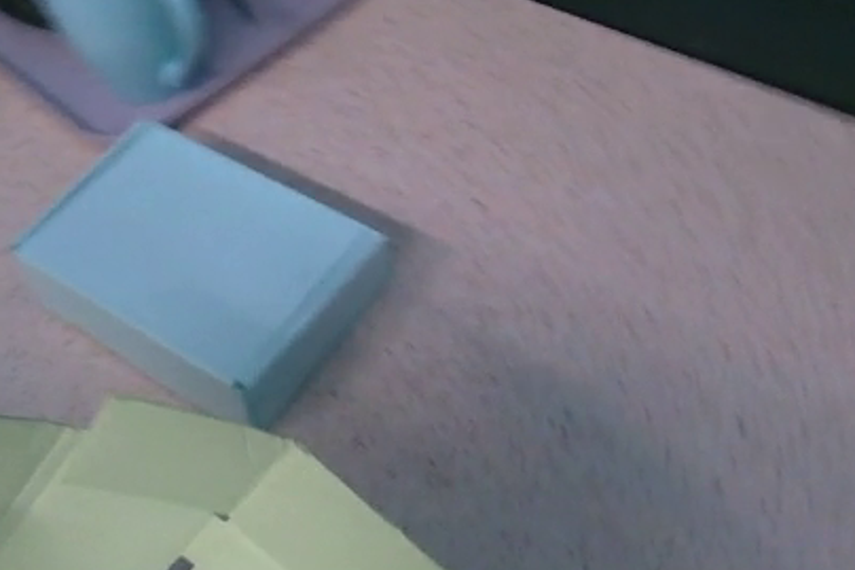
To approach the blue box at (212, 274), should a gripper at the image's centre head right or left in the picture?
left
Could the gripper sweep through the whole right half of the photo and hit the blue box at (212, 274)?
no
